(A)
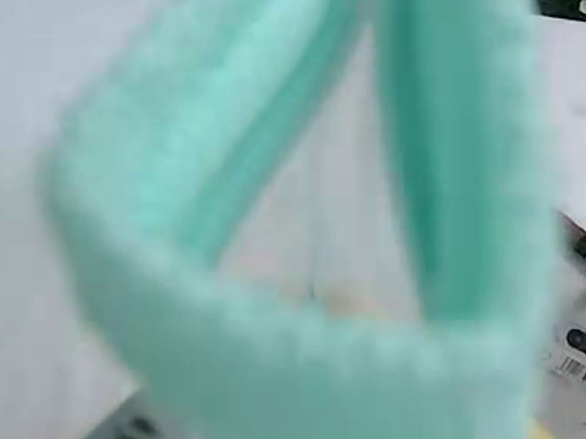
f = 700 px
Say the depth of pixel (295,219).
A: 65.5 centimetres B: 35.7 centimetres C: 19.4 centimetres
B
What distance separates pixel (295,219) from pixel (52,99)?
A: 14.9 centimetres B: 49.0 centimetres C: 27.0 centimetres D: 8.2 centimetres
A
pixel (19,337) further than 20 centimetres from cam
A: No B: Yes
B
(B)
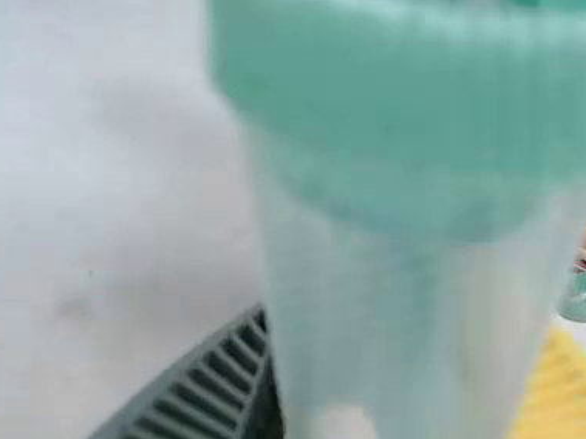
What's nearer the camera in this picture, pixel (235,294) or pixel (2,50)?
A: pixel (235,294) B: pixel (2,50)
A
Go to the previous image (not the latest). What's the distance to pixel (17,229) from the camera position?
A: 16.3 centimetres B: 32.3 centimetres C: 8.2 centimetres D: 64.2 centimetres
B
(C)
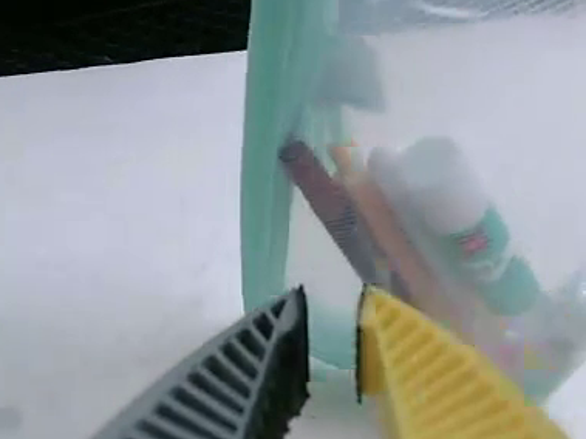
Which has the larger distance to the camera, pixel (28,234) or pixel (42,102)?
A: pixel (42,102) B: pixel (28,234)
A
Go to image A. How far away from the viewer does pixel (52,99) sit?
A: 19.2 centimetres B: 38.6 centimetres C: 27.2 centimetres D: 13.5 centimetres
B
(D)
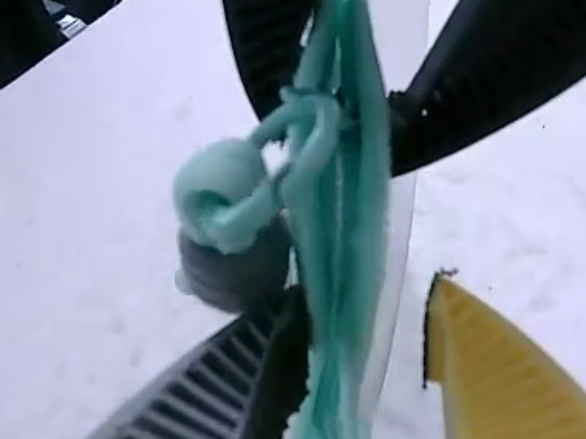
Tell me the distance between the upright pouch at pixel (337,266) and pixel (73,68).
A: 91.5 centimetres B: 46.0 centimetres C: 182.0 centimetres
B
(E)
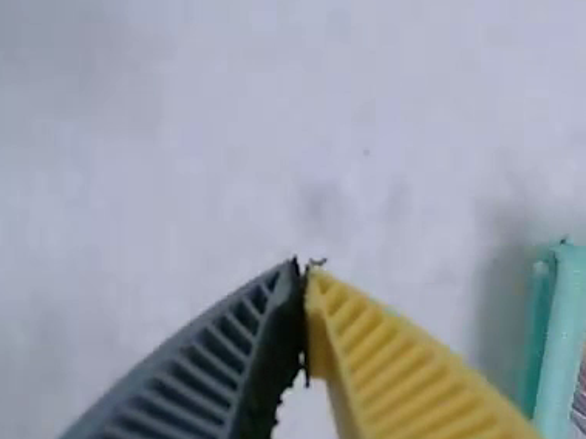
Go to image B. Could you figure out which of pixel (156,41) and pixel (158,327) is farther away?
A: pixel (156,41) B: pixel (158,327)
A
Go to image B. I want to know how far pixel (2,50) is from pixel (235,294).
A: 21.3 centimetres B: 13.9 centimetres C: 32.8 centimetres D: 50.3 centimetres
A
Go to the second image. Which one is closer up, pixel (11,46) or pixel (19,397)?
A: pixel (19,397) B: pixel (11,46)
A
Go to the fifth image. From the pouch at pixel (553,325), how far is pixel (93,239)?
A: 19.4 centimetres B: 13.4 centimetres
B
